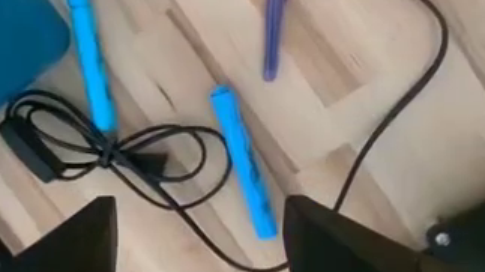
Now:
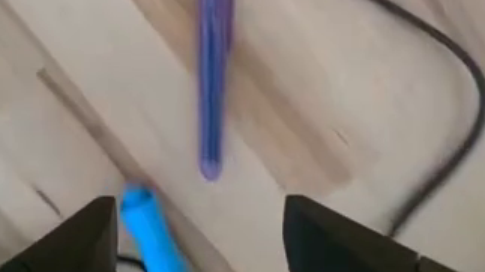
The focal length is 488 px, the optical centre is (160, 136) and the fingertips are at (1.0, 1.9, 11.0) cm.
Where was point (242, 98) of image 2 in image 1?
[292, 32]
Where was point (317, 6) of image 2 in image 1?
out of view
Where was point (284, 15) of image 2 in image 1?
out of view
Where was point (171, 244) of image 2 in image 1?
[240, 123]
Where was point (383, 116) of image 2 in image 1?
[382, 48]
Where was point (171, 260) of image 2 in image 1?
[240, 134]
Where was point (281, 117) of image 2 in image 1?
[316, 46]
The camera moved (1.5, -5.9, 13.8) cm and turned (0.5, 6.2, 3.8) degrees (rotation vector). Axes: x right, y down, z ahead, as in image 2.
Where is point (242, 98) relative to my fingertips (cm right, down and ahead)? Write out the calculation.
Same point in image 1: (292, 32)
Lens distortion: small
Corrected for the turn = (292, 32) rotated by (-0.5, -6.2, -3.8) degrees = (230, 32)
Disparity in y = 32 − 98 = -66 px
Pixels from centre = 32 − 136 = -104 px
Depth = (focal length × move down − pixels from centre × move ahead) ÷ disparity = (488 × (-5.9) − (-104) × 13.8) ÷ (-66) = (-2879.2 − (-1435.2)) ÷ (-66) = -1444 ÷ (-66) = 21.9 cm
Right of the camera = (x − centre x) × depth ÷ focal length = (242 − 160) × 21.9 ÷ 488 = 3.7 cm
Down from the camera = (y − centre y) × depth ÷ focal length = (98 − 136) × 21.9 ÷ 488 = -1.7 cm
From the fingertips = (right, down, depth) − fingertips = (3.7, -1.7, 21.9) − (1.0, 1.9, 11.0) = (2.7, -3.6, 10.9) cm
Between the fingers? no
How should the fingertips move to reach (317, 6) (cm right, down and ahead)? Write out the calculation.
Same point in image 1: out of view, so can't triangulate
Depth ≈ 20.0 cm
Right of the camera = (x − centre x) × depth ÷ focal length = (317 − 160) × 20.0 ÷ 488 = 6.4 cm
Down from the camera = (y − centre y) × depth ÷ focal length = (6 − 136) × 20.0 ÷ 488 = -5.3 cm
From the fingertips = (right, down, depth) − fingertips = (6.4, -5.3, 20.0) − (1.0, 1.9, 11.0) = (5.4, -7.2, 9.0) cm
Between the fingers? no
